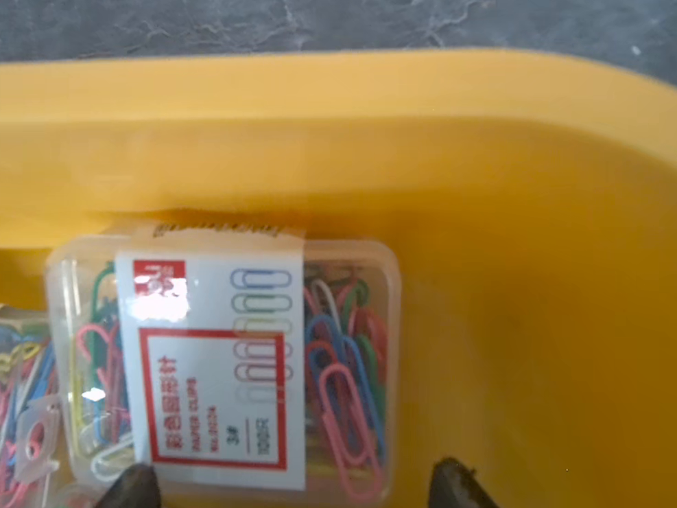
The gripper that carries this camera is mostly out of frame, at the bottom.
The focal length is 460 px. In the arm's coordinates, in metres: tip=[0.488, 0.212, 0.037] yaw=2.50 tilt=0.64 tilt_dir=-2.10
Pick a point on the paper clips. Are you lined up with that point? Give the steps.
Paper clips: pixel (219, 366)
Going straight down, the gripper lands at: (297, 483)
Offset right in the picture ~ -0.017 m
Offset up in the picture ~ 0.022 m
Picture right, in the arm's axes = (cos(yaw), sin(yaw)) = (cos(2.50), sin(2.50)) = (-0.801, 0.598)
Picture up, in the arm's axes = (-sin(yaw), cos(yaw)) = (-0.598, -0.801)
Move = offset right * picture right + offset up * picture up = -0.017 * (-0.801, 0.598) + 0.022 * (-0.598, -0.801) = (0.000, -0.028) m
Goal = tip + move = (0.488, 0.212) + (0.000, -0.028) = (0.488, 0.184) m
Distance to move = sqrt(0.000**2 + (-0.028)**2) = 0.028 m
Lined up (within 0.02 m)? 0.028 >= 0.02, so no
